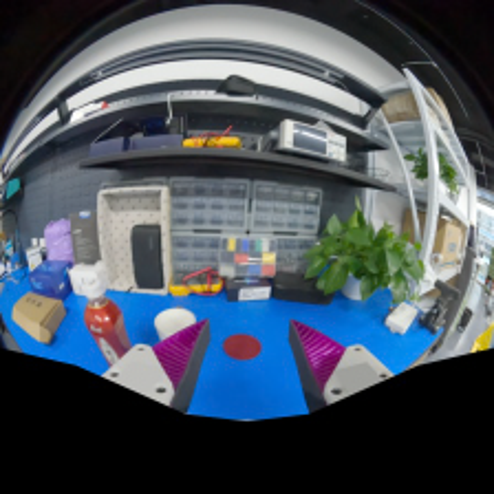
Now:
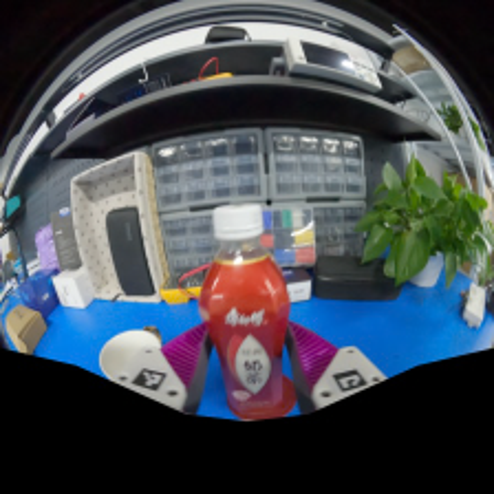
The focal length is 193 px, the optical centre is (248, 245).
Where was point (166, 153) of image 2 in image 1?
[180, 187]
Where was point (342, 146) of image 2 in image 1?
[306, 196]
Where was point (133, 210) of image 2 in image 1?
[157, 228]
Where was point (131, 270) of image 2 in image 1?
[147, 270]
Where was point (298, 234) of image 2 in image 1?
[265, 256]
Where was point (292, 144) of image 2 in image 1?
[269, 193]
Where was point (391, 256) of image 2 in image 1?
[323, 277]
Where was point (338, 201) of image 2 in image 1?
[296, 235]
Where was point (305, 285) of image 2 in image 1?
[266, 289]
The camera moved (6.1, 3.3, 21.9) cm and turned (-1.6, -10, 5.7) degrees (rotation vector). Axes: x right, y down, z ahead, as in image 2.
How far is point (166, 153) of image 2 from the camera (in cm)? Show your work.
Same point in image 1: (180, 187)
Lens distortion: too large to triangulate
Depth by eye ≈ 40.2 cm
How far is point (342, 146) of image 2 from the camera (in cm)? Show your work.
Same point in image 1: (306, 196)
Lens distortion: too large to triangulate
Depth by eye ≈ 41.3 cm
